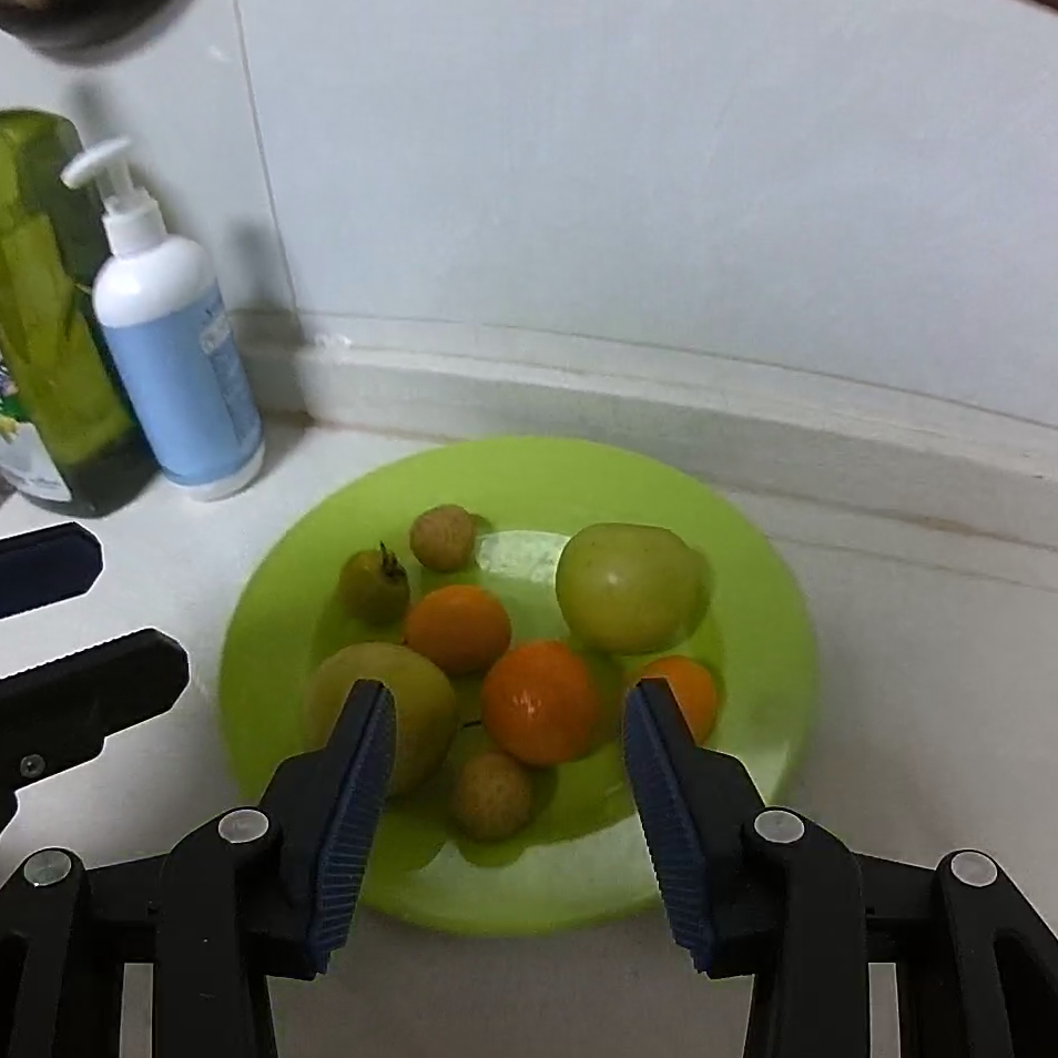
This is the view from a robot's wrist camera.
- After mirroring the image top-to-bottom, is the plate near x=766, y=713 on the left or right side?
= right
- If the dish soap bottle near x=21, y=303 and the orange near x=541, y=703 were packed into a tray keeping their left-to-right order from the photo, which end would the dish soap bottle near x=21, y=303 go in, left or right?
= left
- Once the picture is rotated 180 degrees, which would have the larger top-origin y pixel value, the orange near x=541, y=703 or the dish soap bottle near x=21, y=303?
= the dish soap bottle
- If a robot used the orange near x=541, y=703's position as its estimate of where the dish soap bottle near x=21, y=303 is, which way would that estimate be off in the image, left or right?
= right
